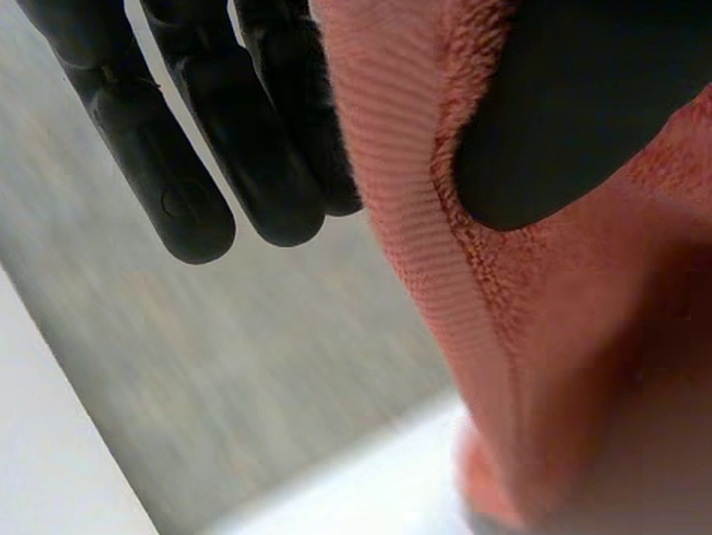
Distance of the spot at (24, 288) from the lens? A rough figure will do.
535 millimeters
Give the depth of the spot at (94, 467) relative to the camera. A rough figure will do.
496 millimeters
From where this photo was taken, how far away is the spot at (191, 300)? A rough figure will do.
541 millimeters
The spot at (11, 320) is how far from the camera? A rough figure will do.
495 millimeters
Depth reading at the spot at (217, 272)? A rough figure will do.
541 millimeters
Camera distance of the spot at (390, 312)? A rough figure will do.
548 millimeters
